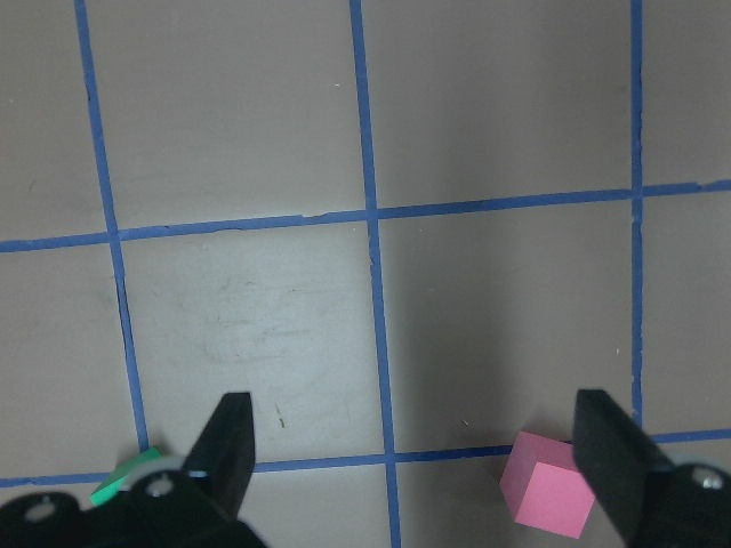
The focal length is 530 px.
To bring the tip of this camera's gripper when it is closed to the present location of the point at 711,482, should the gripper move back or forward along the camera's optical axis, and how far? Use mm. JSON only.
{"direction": "back", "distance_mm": 64}

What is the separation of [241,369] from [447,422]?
7.91 inches

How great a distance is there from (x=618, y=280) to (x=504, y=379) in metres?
0.14

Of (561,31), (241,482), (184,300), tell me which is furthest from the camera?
(184,300)

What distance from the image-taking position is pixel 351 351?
1.634 ft

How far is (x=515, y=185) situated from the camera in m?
0.47

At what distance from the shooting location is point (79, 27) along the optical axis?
0.45 m

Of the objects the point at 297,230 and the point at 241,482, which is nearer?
the point at 241,482

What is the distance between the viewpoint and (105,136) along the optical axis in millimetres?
467

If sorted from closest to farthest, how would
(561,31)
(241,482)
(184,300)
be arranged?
(241,482)
(561,31)
(184,300)

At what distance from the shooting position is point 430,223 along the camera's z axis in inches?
18.85

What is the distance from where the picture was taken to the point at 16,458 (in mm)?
517

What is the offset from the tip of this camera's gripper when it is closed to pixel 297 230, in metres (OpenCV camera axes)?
(-0.081, -0.077, 0.321)

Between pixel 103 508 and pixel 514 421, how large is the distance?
45.8cm

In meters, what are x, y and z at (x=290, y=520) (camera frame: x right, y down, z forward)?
(-0.083, 0.245, 0.526)

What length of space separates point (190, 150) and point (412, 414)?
316 millimetres

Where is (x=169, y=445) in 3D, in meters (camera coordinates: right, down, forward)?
(-0.198, 0.167, 0.514)

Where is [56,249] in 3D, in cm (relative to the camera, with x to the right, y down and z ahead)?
(-28.9, -2.1, 48.4)

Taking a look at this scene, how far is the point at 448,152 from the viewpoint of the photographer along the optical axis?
0.47 meters

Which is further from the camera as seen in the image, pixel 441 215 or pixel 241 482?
pixel 441 215

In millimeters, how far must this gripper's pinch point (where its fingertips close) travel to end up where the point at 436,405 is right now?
361

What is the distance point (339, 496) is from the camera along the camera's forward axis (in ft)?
1.71

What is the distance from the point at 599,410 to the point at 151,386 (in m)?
0.47

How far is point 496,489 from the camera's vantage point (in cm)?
51.9

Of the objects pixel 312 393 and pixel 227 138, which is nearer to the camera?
pixel 227 138

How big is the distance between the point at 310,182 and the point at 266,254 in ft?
0.25

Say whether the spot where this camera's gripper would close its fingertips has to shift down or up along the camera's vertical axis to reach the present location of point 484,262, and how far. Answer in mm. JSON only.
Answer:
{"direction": "up", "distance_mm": 48}
